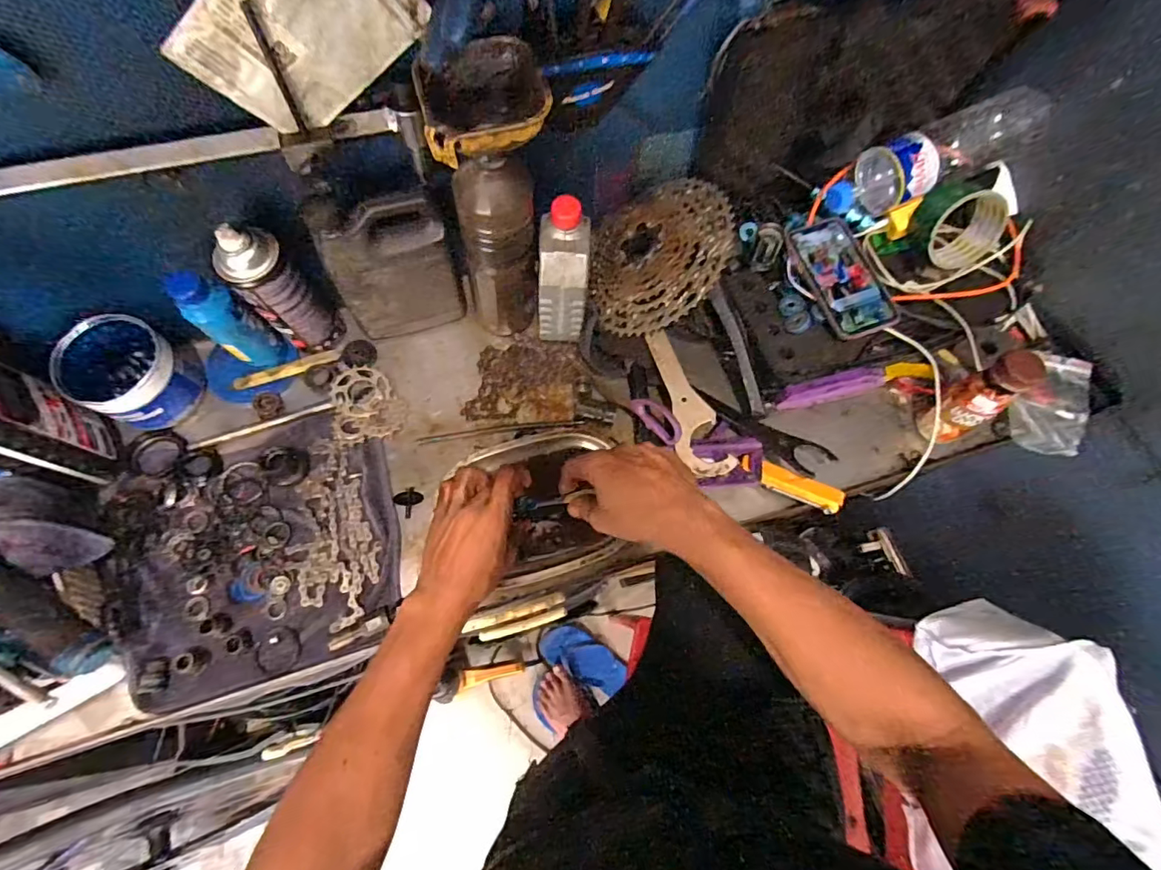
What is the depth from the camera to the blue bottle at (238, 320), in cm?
57.2
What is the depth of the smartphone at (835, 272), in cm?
62.9
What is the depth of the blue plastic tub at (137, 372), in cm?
58.7
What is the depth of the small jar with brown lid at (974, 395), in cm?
59.2
